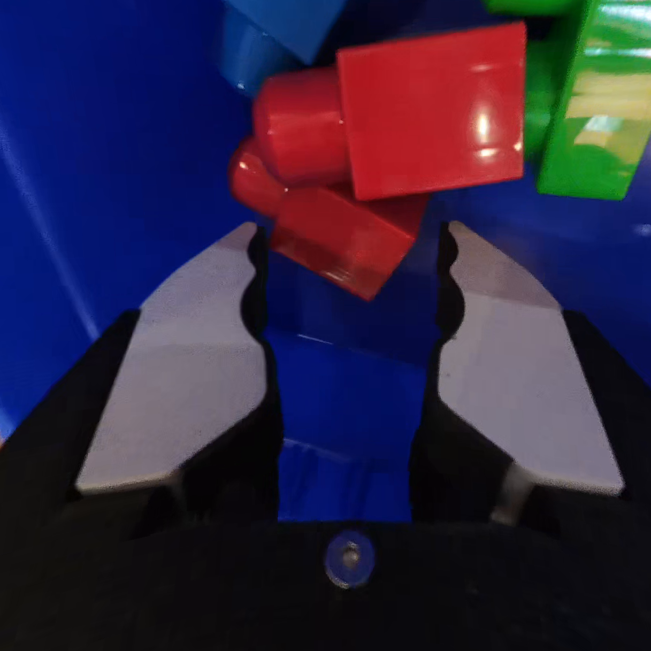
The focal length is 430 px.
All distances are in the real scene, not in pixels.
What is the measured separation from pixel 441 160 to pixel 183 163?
0.245 feet

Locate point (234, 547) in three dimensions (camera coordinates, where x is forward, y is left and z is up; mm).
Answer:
(56, 10, -24)

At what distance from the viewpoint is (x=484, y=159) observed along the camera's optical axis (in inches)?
3.05

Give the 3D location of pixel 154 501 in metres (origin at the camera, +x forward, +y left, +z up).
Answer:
(0.065, 0.023, -0.023)

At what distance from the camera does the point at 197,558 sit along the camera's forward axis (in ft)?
0.181

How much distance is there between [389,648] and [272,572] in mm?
14

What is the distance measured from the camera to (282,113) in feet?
0.272

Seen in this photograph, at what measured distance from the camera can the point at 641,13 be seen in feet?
0.196

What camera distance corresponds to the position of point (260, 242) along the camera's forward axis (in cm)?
12.0

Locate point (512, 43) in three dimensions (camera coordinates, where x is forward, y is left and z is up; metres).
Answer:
(0.066, -0.033, 0.050)

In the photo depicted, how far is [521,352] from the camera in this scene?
3.15 inches

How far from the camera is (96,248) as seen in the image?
0.103 meters

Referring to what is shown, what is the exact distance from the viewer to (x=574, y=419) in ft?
0.226

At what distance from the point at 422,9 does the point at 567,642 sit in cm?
12.6

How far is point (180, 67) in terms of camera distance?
10.2cm

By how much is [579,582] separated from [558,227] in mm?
113

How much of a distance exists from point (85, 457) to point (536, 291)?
8.9cm
